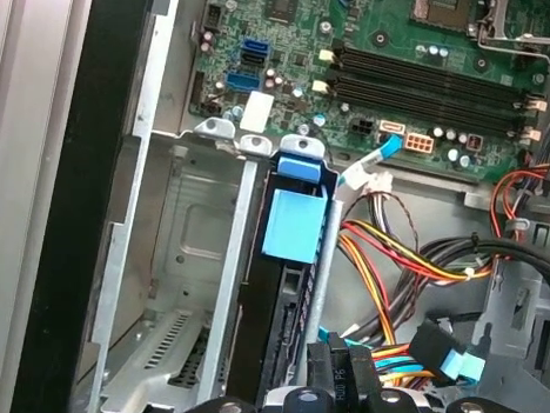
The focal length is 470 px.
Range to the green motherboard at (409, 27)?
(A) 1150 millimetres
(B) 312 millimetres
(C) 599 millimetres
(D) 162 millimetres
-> (B) 312 millimetres
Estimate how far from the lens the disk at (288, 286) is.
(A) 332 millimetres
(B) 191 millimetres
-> (B) 191 millimetres
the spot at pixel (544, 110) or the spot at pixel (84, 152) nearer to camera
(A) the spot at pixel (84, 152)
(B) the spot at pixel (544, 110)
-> (A) the spot at pixel (84, 152)
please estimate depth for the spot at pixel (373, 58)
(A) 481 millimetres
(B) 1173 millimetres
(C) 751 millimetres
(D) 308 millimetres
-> (D) 308 millimetres
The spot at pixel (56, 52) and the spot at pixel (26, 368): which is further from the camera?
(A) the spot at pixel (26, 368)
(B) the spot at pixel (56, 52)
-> (B) the spot at pixel (56, 52)
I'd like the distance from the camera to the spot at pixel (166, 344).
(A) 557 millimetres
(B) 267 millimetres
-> (B) 267 millimetres
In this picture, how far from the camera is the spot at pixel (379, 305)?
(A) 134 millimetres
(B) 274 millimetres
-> (B) 274 millimetres
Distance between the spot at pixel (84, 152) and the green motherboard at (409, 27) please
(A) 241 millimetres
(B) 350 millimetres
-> (A) 241 millimetres
